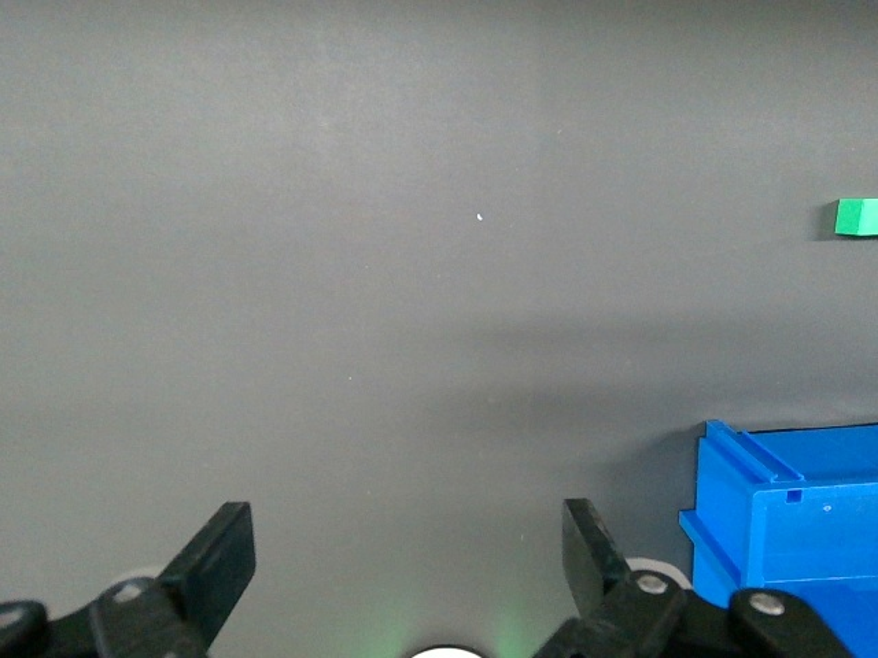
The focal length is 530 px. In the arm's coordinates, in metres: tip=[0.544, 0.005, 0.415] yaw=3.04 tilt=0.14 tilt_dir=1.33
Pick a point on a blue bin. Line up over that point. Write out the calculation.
Blue bin: pixel (763, 494)
Going straight down, the gripper lands at: (441, 304)
Error right in the picture ≈ 0.291 m
Error up in the picture ≈ -0.154 m
Picture right, in the arm's axes = (cos(yaw), sin(yaw)) = (cos(3.04), sin(3.04)) = (-0.995, 0.101)
Picture up, in the arm's axes = (-sin(yaw), cos(yaw)) = (-0.101, -0.995)
Move = error right · picture right + error up · picture up = 0.291 · (-0.995, 0.101) + (-0.154) · (-0.101, -0.995) = (-0.274, 0.183) m
New position = tip + move = (0.544, 0.005) + (-0.274, 0.183) = (0.270, 0.188) m
Distance to move = √((-0.274)² + 0.183²) = 0.329 m
Lined up before moving (within 0.02 m)? 0.329 ≥ 0.02, so no
